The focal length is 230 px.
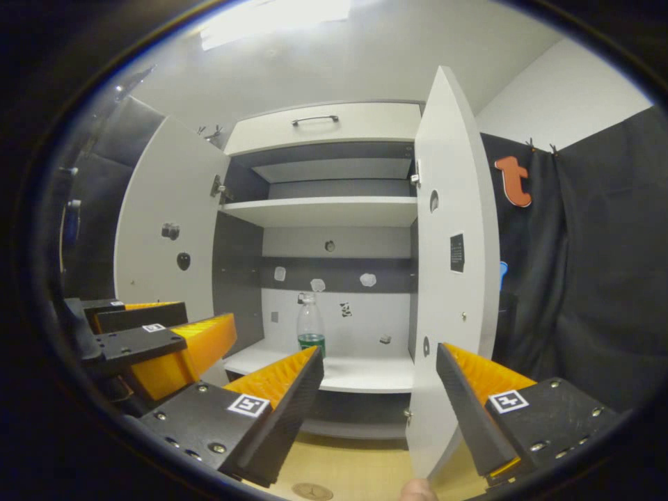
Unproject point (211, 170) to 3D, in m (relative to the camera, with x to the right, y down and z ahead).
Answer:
(-0.310, -0.218, 0.457)

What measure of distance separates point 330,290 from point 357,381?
33.9cm

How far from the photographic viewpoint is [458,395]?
0.078 m

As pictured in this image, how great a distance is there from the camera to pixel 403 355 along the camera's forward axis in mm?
604

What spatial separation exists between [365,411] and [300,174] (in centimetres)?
86.0

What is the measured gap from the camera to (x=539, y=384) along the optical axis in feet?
0.155

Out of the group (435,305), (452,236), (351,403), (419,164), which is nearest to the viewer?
(452,236)

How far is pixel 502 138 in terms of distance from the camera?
2.262 ft

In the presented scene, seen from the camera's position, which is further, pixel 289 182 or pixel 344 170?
pixel 289 182

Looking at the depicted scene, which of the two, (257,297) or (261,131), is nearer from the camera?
(261,131)

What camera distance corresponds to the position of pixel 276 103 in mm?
1480

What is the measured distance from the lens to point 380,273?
0.685 meters

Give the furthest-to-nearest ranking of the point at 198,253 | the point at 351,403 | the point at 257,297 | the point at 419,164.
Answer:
the point at 257,297, the point at 351,403, the point at 198,253, the point at 419,164

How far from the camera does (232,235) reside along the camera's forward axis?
0.591 meters

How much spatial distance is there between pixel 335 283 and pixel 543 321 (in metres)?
0.949

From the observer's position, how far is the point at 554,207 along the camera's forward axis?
1.995 ft

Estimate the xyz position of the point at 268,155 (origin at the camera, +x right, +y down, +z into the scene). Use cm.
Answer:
(-18.3, -27.8, 52.3)

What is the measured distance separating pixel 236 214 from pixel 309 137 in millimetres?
301

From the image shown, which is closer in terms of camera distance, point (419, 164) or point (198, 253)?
point (419, 164)

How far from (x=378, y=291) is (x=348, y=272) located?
117 mm

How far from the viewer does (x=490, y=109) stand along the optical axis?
1.224 meters

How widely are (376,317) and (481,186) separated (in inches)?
24.15

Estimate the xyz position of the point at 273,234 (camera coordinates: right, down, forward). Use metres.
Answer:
(-0.211, -0.061, 0.757)
